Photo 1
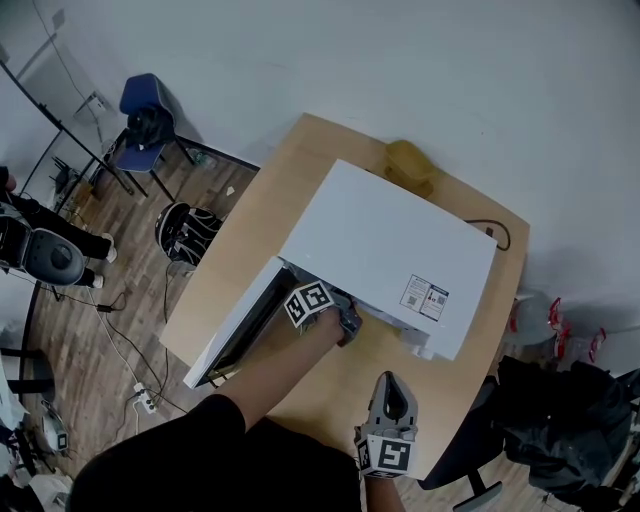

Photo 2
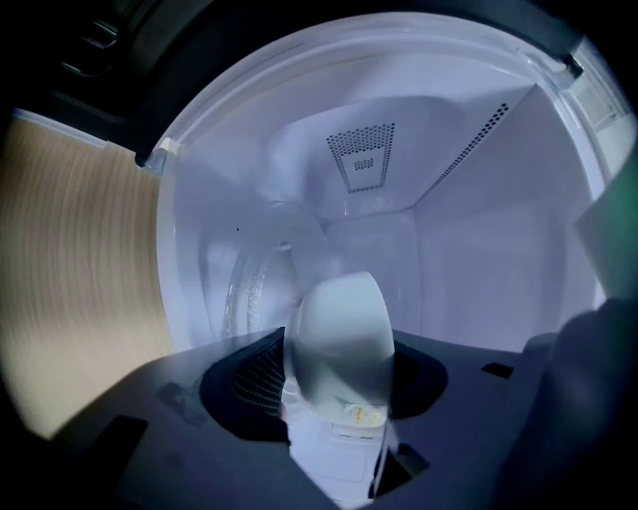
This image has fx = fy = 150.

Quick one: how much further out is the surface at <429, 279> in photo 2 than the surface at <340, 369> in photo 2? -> 154 mm
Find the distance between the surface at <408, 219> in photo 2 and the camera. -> 248 mm
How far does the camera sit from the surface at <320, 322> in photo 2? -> 78 mm
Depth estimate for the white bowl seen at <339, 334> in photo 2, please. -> 73 mm
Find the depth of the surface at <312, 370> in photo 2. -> 68 mm
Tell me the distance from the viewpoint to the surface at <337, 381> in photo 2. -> 63 mm
